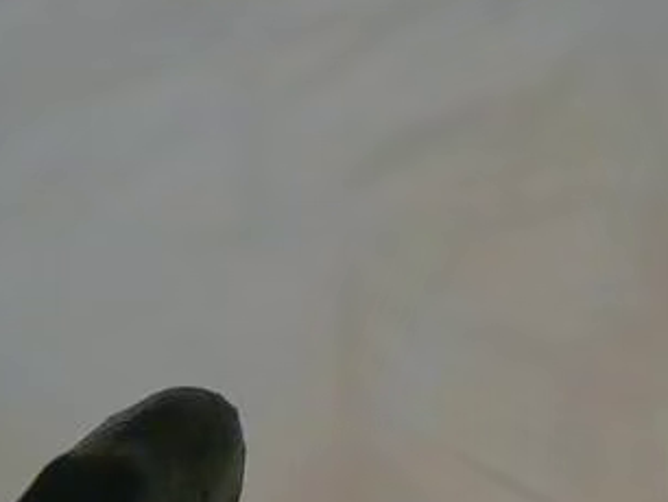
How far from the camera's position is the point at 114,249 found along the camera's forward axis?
0.257m

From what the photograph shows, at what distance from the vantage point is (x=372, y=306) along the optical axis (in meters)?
0.222

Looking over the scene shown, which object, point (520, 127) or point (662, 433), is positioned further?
point (520, 127)

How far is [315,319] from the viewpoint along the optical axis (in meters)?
0.224

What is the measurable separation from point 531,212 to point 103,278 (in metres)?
0.117

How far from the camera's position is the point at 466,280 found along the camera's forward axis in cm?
21.9

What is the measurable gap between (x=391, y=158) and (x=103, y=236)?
0.276 ft

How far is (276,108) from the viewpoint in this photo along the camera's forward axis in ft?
0.915

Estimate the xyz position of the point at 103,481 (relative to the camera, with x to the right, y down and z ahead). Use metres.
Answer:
(-0.019, 0.020, 0.076)

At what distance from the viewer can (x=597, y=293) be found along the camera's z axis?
0.205 metres

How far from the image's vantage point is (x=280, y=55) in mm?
295

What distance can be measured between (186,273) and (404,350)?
6.8 cm

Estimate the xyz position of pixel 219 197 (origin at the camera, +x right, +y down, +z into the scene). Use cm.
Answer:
(-3.2, -1.5, 26.0)

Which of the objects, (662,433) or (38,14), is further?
(38,14)

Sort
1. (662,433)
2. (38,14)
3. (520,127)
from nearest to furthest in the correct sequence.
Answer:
(662,433)
(520,127)
(38,14)

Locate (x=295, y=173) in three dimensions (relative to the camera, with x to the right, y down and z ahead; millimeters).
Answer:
(-10, -21, 259)

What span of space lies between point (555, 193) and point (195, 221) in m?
0.100

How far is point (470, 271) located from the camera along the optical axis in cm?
22.0

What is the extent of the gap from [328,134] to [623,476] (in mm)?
136

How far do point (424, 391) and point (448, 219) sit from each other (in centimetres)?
5.3

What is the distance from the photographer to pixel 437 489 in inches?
7.28

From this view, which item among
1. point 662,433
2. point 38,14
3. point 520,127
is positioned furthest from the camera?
point 38,14
